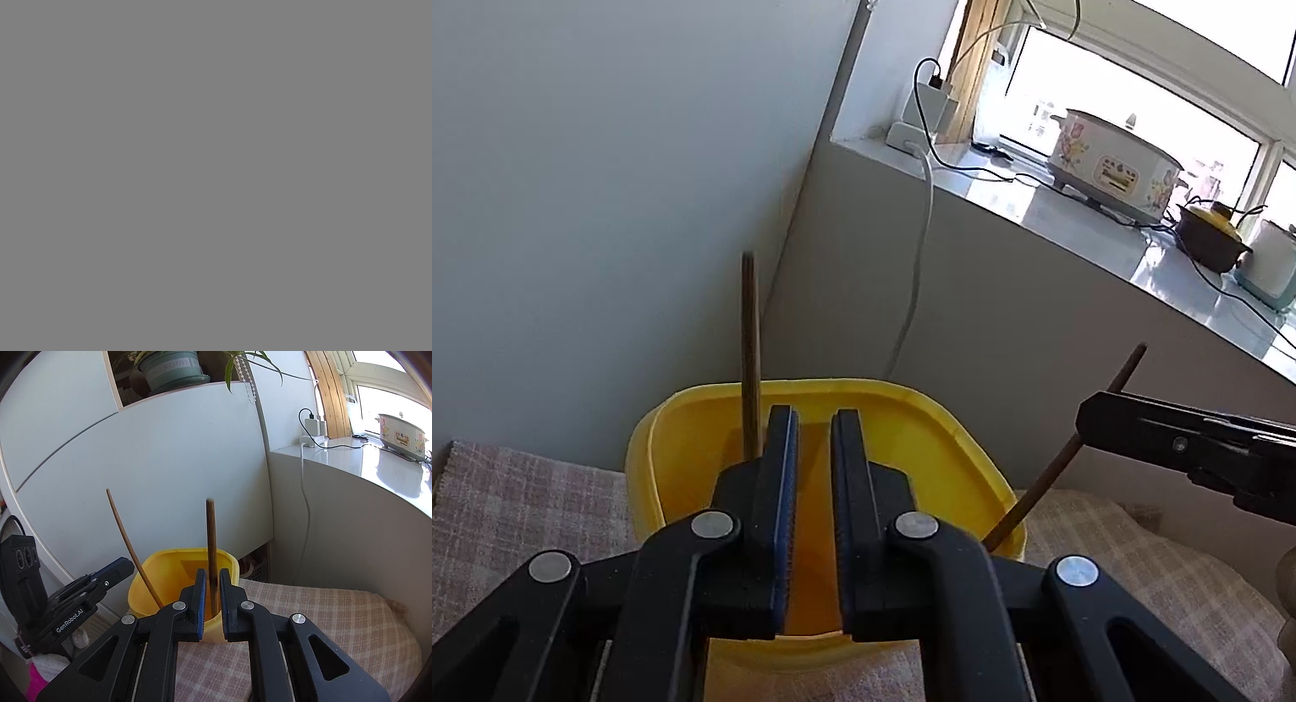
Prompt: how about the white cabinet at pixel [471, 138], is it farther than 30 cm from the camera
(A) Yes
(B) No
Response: (B) No

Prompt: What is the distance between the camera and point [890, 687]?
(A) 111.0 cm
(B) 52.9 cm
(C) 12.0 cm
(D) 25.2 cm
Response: (D) 25.2 cm

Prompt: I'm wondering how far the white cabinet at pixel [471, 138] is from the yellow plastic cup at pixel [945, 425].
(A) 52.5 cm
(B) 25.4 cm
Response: (B) 25.4 cm

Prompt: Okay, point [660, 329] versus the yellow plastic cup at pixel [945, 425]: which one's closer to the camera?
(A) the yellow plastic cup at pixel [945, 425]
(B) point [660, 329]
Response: (A) the yellow plastic cup at pixel [945, 425]

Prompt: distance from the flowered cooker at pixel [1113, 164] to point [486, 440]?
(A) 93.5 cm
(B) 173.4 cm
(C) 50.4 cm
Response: (A) 93.5 cm

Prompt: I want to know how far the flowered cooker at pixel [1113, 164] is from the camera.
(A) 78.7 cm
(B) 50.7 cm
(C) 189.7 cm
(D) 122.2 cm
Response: (A) 78.7 cm

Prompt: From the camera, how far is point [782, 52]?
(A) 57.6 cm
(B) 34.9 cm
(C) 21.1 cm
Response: (B) 34.9 cm

